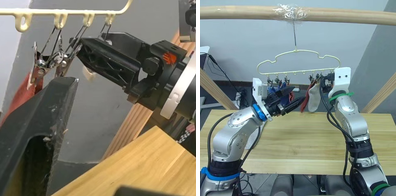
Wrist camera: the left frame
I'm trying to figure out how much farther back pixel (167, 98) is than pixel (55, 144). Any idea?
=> About 135 millimetres.
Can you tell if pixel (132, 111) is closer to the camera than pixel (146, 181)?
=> no
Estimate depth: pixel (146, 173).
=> The depth is 432 millimetres.
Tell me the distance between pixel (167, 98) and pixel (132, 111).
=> About 368 millimetres apart.
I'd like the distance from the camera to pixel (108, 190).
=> Depth: 388 millimetres.
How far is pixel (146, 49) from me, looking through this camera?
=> Roughly 210 millimetres.
